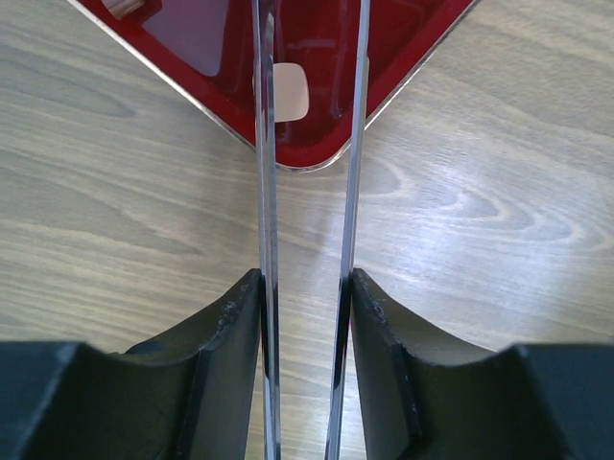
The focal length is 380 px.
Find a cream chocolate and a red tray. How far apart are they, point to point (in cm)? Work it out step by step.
Cream chocolate: at (292, 92), depth ≈ 19.0 cm
Red tray: at (402, 57), depth ≈ 18.5 cm
Offset in the image plane ≈ 5.7 cm
Depth offset = 19.0 - 18.5 = 0.5 cm
Distance = √(offset in the image plane² + depth offset²) = √(5.7² + 0.5²) = 5.7 cm
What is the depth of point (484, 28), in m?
0.188
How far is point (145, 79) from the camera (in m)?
0.199
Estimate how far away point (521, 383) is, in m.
0.035
